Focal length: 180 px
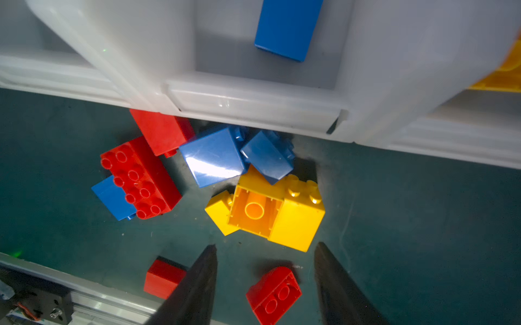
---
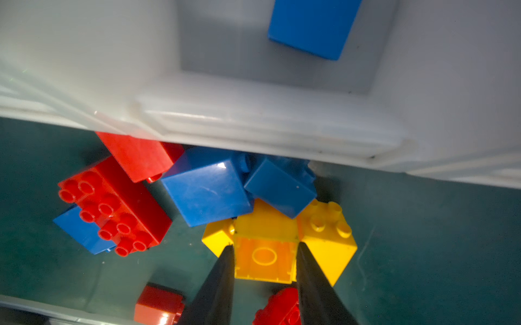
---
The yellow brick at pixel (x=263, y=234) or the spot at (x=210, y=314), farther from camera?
The yellow brick at pixel (x=263, y=234).
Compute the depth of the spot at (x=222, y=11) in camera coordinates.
8.6 centimeters.
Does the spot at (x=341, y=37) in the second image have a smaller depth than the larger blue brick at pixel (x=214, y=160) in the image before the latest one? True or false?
True.
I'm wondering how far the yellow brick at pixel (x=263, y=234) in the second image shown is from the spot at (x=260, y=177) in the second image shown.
2.7 centimeters.
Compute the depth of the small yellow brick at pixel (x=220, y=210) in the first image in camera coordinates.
15.9 centimeters.
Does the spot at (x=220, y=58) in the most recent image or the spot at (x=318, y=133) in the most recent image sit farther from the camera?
The spot at (x=220, y=58) in the most recent image.
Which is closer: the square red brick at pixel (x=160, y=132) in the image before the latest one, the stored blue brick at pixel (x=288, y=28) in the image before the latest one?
The stored blue brick.
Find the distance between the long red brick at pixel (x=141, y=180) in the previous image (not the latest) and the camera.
15.3 centimeters.
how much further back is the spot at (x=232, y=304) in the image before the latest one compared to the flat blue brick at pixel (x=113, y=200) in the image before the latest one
5.6 centimeters.
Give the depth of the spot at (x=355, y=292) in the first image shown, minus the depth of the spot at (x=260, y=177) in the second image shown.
-2.7 centimeters.
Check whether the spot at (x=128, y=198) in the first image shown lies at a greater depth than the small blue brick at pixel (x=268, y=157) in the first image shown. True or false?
True.
